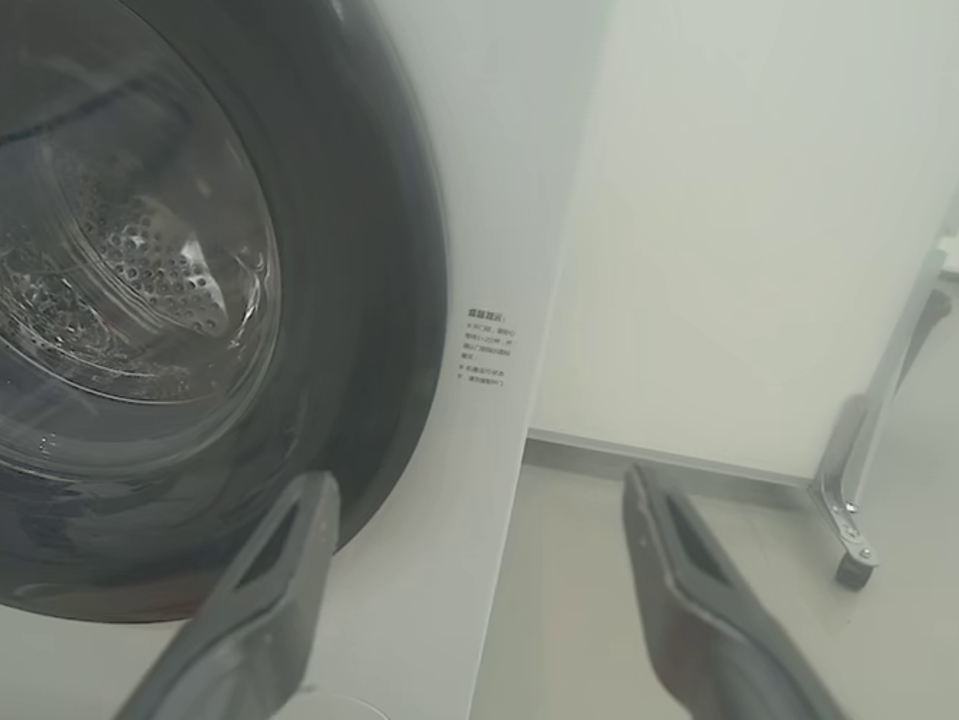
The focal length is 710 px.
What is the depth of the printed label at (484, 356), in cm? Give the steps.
Physical size ≈ 4.3 cm
Edge pixels: (479, 385), (493, 311)
Size in pixels = √((493 − 479)² + (385 − 311)²) = 75 px
Distance = focal length × physical size / size in pixels = 710 × 4.3 / 75 = 40.7 cm
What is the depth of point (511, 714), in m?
0.70
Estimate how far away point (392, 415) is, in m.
0.36
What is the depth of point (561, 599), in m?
0.84
